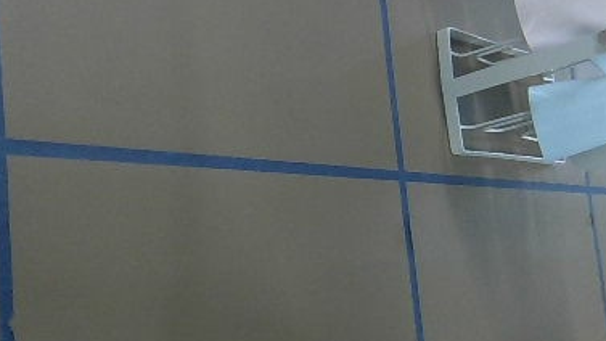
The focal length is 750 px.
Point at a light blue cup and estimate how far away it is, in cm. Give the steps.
Position in the image: (582, 116)
Edges: (575, 80), (592, 149)
Size in the image = √((592 − 575)² + (149 − 80)²) = 71 px
Physical size ≈ 6.5 cm
Distance from the camera = focal length × physical size ÷ size in the image = 750 × 6.5 ÷ 71 = 68.7 cm
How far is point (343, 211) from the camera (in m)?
0.64
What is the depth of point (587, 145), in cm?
69.7
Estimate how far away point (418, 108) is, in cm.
74.2
